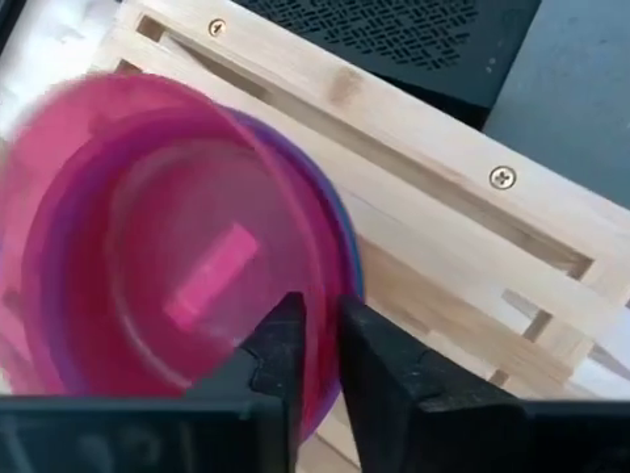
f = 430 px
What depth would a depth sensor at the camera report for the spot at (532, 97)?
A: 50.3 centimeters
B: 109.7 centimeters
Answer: B
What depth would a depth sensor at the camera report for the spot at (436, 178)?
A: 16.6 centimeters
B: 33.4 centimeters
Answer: A
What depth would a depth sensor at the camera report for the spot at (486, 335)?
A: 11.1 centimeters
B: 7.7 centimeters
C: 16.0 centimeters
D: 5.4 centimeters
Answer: C
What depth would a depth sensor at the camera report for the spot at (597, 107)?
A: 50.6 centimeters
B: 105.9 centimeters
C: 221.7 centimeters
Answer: B
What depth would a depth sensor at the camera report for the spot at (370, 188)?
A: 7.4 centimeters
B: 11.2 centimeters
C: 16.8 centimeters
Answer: C
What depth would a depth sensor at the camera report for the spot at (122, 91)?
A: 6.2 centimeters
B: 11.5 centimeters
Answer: B
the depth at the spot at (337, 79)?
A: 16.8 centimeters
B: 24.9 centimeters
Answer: A
